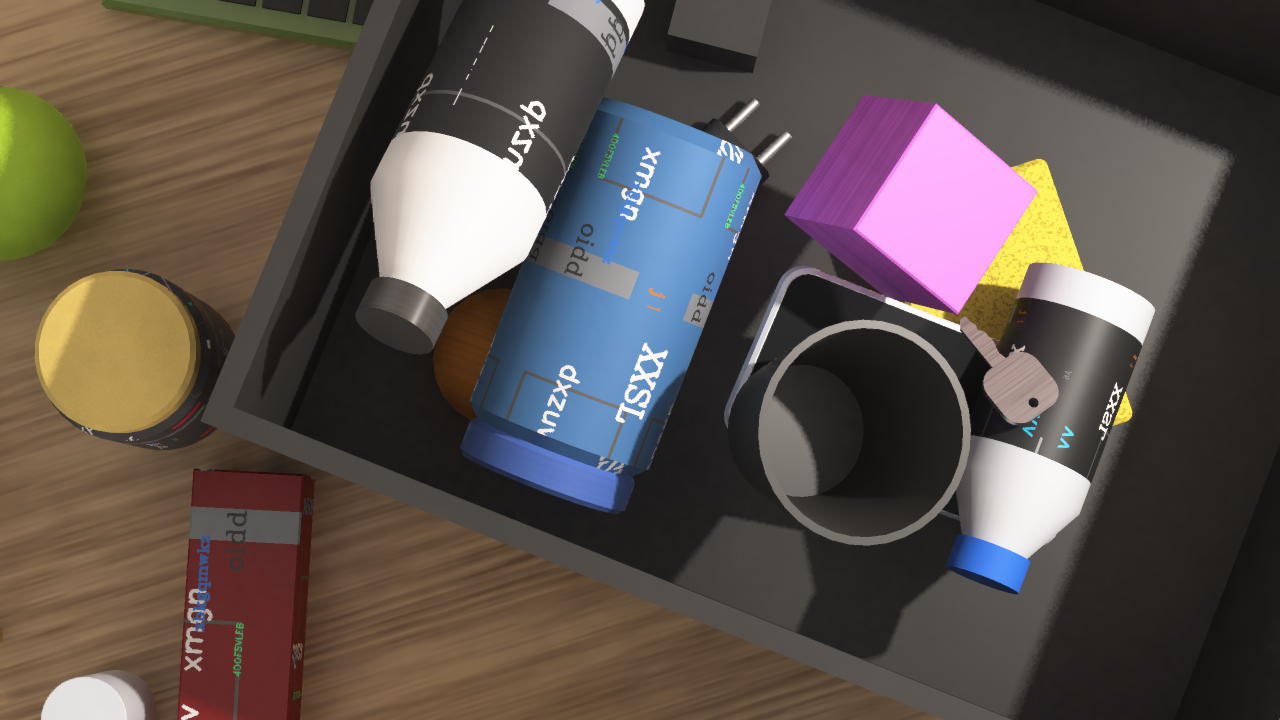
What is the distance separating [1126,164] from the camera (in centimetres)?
114.7

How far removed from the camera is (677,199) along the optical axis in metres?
1.012

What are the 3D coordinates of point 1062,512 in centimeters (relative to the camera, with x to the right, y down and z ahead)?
(16.1, 5.8, 105.0)

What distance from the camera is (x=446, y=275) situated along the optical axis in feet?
3.172

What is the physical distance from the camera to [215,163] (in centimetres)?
114.8

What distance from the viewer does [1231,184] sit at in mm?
1146

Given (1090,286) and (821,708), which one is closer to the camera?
(1090,286)

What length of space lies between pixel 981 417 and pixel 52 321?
0.355 m

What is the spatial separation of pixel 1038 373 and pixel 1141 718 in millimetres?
175

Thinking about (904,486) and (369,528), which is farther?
(369,528)

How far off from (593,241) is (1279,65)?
0.296 meters

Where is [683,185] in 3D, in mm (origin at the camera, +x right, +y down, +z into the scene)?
(16, -64, 1012)

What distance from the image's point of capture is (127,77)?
115.0 centimetres

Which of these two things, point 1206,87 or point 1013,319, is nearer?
point 1013,319

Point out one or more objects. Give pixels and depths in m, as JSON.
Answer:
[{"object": "bottle", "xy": [484, 153], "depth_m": 0.967}, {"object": "block", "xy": [911, 202], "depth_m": 1.005}]

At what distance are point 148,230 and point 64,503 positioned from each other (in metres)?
0.118

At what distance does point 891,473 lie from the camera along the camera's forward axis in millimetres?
1038

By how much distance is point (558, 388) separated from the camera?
101.3 cm
